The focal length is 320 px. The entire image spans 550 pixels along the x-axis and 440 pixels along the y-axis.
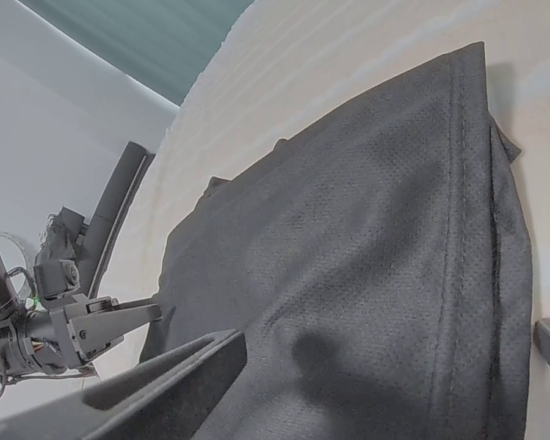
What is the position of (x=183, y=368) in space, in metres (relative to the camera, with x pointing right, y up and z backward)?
(-0.025, -0.037, -0.081)

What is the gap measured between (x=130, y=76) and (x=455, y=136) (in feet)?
9.185

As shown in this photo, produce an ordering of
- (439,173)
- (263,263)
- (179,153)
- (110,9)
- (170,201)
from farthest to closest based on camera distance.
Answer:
(110,9)
(179,153)
(170,201)
(263,263)
(439,173)

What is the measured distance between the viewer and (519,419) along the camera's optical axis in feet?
0.201

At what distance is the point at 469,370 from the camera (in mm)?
70

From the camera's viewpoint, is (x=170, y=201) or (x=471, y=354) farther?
(x=170, y=201)

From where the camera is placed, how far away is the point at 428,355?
7.9 centimetres

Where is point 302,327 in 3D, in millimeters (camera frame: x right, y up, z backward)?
(9, -40, -116)

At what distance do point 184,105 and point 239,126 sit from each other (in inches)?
32.38

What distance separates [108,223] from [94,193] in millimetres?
283

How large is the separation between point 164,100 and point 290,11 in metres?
2.301

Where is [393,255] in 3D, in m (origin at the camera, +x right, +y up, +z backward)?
(0.039, -0.013, -0.101)

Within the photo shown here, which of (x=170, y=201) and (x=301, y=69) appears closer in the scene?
(x=301, y=69)

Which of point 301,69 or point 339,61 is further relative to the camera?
point 301,69

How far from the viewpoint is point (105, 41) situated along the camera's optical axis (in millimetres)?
2090

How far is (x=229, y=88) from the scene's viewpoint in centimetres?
57.1

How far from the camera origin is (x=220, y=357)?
9.2cm

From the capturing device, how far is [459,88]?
9.6 centimetres

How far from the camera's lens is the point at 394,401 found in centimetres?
8.3

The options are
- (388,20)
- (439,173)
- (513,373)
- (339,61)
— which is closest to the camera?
(513,373)

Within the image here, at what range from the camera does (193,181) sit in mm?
468

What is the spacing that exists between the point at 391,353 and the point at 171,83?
2.668 metres

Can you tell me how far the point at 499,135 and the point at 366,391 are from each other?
0.098 m
